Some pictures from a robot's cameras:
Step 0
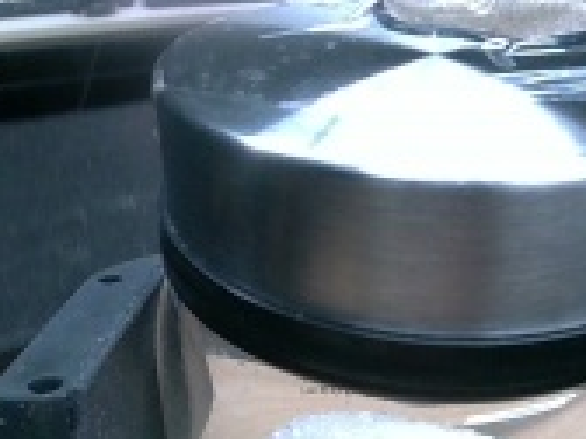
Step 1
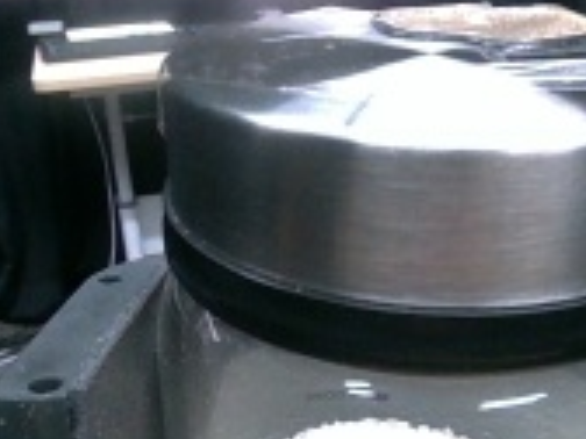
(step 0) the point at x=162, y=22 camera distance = 1512 mm
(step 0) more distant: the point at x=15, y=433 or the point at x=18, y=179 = The point at x=18, y=179
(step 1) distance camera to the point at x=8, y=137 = 1847 mm
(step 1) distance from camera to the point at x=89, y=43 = 1589 mm
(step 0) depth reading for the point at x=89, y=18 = 1505 mm
